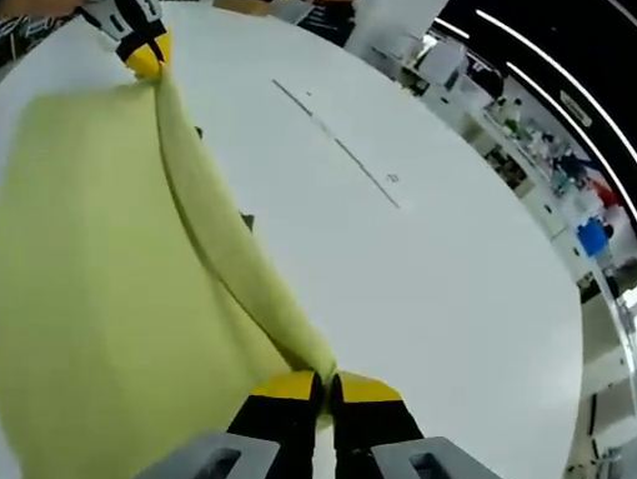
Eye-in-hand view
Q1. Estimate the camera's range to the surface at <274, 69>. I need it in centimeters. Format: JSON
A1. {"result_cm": 40.4}

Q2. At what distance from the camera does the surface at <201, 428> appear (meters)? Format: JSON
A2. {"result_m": 0.084}

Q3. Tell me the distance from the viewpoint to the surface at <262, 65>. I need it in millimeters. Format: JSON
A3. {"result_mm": 402}

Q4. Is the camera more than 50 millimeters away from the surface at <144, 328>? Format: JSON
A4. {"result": true}

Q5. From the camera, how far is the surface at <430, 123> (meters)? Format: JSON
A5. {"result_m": 0.600}

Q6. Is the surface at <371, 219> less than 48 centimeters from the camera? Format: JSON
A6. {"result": true}

